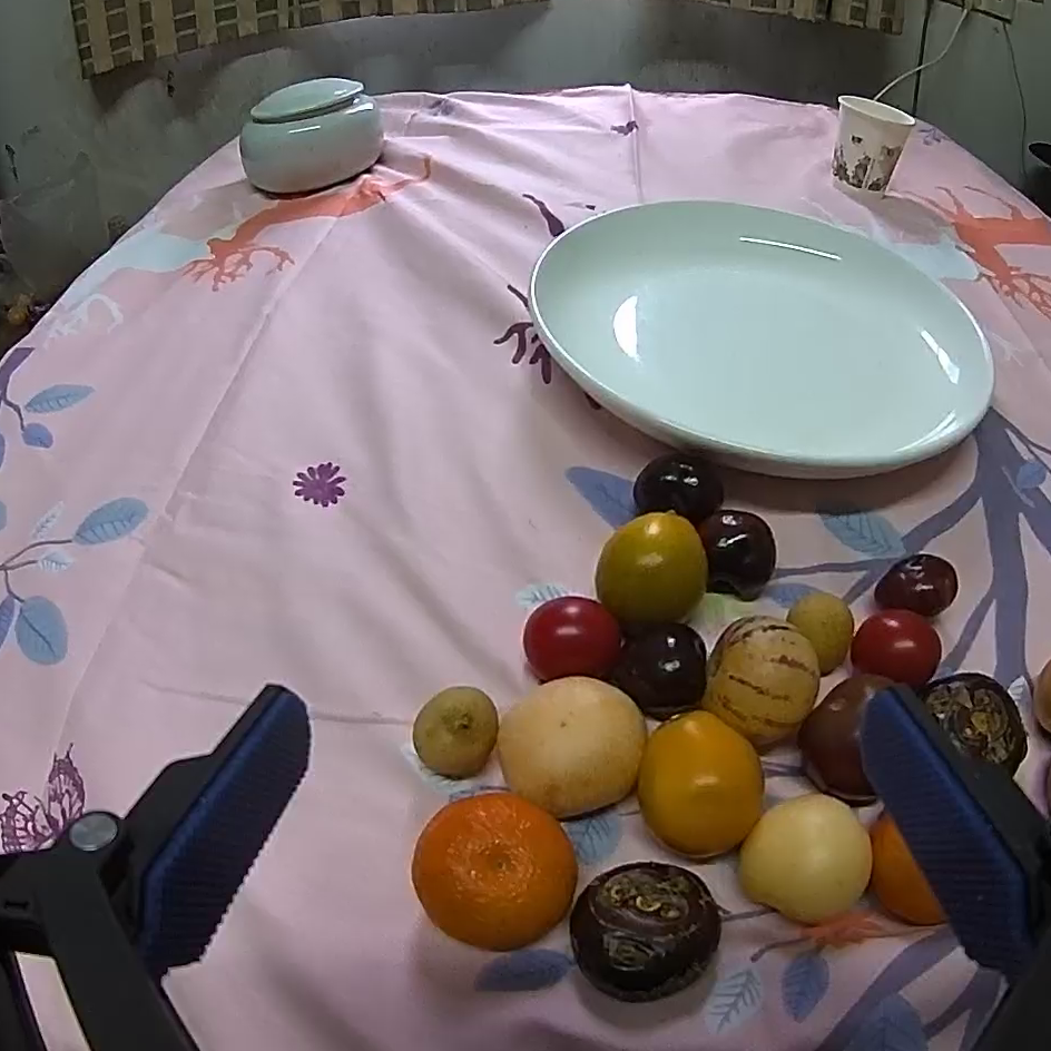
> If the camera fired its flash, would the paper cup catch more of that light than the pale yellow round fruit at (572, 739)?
No.
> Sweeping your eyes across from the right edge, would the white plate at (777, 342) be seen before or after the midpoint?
Before.
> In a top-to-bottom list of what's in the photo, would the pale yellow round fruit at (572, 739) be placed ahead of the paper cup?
No.
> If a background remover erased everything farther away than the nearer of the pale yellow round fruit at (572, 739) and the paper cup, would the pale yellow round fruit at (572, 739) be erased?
No.
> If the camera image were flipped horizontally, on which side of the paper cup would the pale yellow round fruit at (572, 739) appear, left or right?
Right.
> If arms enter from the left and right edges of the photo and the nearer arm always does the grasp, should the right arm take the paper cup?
Yes.
